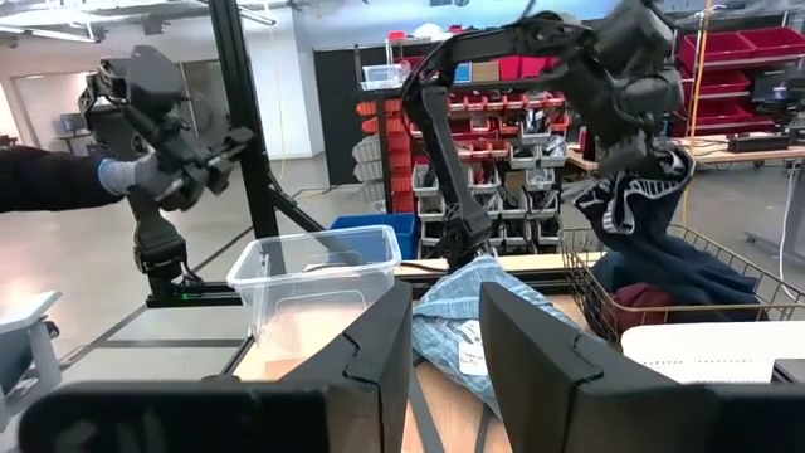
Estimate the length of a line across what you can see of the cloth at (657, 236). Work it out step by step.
Physical span ≈ 18.8 cm
Edge pixels: (623, 171), (693, 305)
Span in the image = √((693 − 623)² + (305 − 171)²) = 151 px
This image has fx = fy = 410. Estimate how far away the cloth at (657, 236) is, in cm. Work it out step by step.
Distance = focal length × physical span / span in the image = 410 × 18.8 / 151 = 51.0 cm
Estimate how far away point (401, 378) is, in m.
0.079
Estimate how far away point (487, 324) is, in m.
0.096
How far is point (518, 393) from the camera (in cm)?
7.8
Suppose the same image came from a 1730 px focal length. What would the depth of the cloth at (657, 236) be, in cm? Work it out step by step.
Distance = focal length × physical span / span in the image = 1730 × 18.8 / 151 = 215.4 cm
